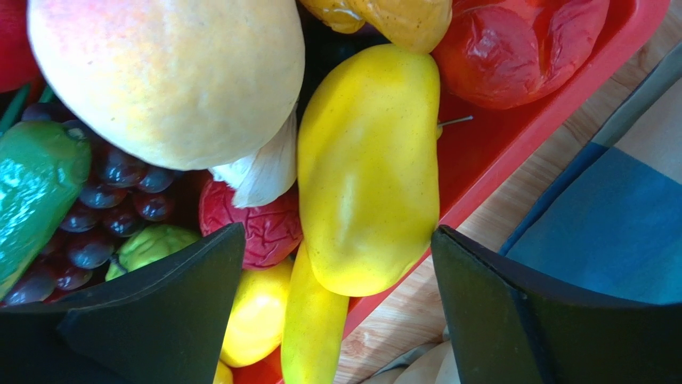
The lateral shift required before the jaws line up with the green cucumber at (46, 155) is 4.0 inches left.
